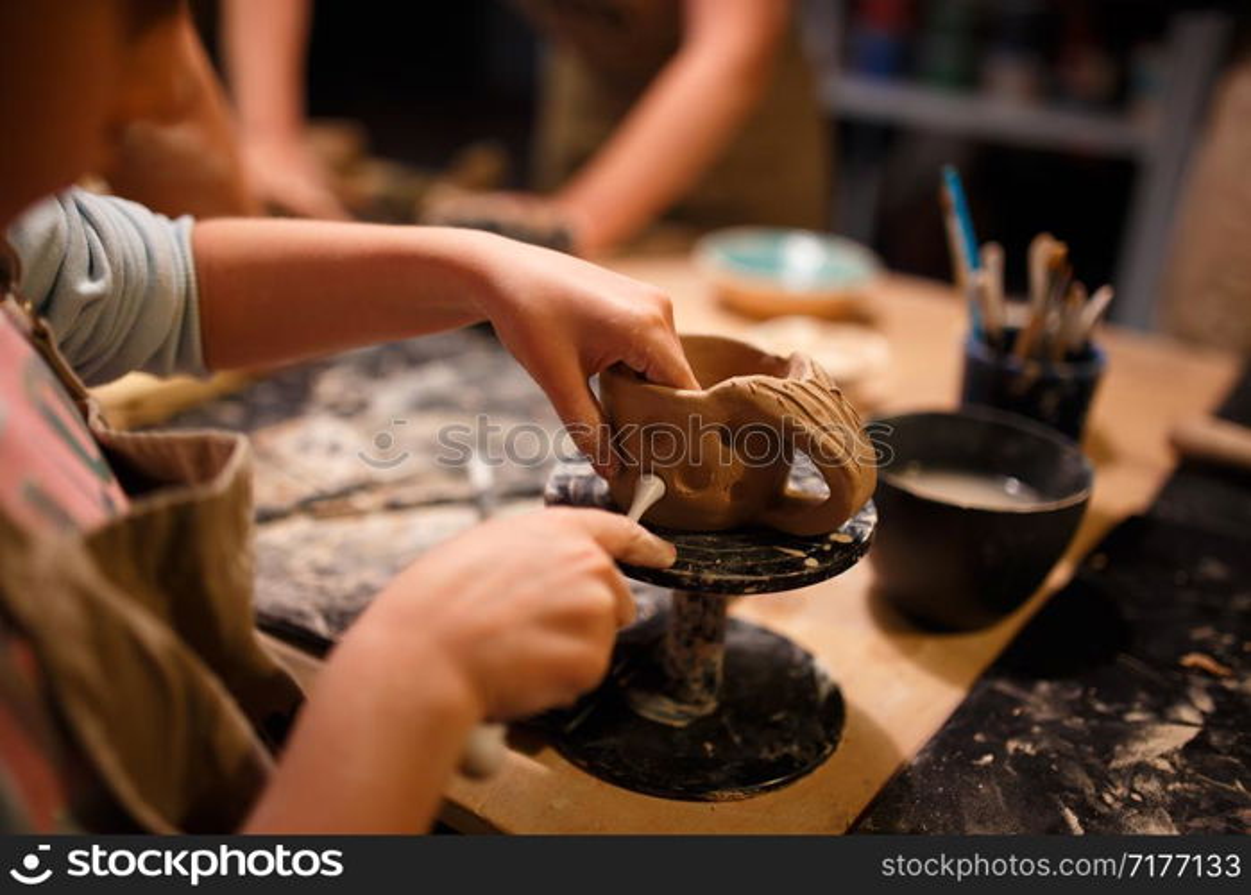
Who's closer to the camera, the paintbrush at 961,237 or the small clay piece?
The small clay piece is nearer.
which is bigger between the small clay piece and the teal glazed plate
The teal glazed plate is physically larger.
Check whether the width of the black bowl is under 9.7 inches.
yes
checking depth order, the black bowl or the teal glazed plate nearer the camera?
It looks like the black bowl is nearer.
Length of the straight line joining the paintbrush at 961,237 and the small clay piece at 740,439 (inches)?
Around 13.6 inches.
